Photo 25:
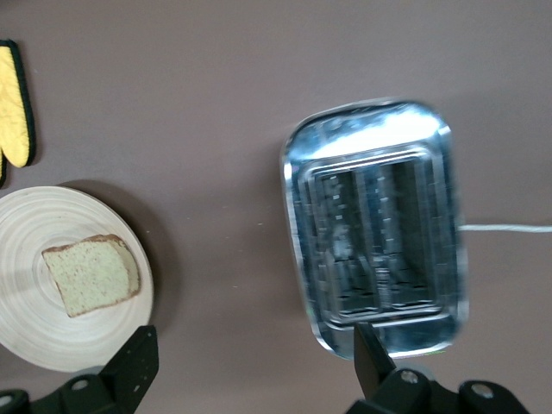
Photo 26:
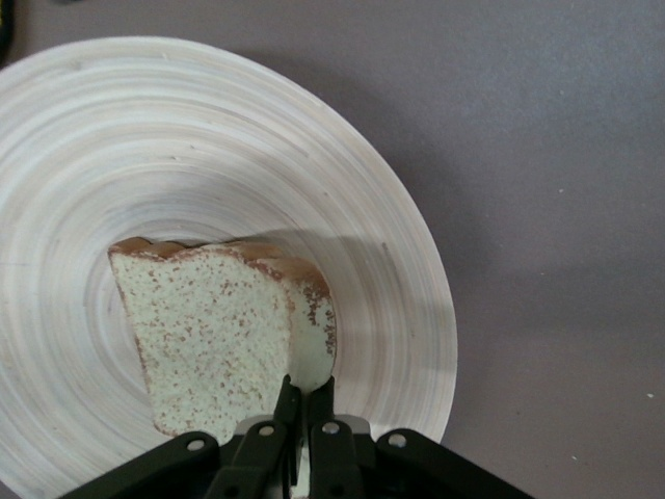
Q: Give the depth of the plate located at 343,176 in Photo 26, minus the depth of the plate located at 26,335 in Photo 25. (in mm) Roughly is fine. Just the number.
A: -364
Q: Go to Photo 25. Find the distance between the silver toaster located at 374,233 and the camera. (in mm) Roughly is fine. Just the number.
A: 312
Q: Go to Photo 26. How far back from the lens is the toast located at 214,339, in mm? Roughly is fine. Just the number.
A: 189
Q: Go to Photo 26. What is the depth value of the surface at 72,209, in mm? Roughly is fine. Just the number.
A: 220
